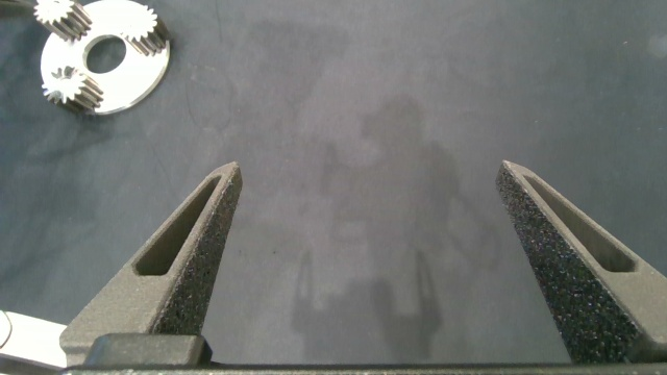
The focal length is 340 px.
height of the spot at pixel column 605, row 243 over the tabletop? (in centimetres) 22.9 centimeters
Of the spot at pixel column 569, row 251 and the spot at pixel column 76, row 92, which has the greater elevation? the spot at pixel column 569, row 251
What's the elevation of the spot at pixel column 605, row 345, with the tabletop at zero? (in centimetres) 23.8 centimeters
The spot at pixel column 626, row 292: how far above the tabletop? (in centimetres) 24.2 centimeters
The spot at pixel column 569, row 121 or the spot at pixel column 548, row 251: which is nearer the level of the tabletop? the spot at pixel column 569, row 121
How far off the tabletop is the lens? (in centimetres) 32.0 centimeters
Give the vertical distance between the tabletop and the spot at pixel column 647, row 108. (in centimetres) 0.0 centimeters
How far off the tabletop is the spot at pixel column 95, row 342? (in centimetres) 25.5 centimeters
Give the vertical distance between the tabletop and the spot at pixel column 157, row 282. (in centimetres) 24.4 centimeters
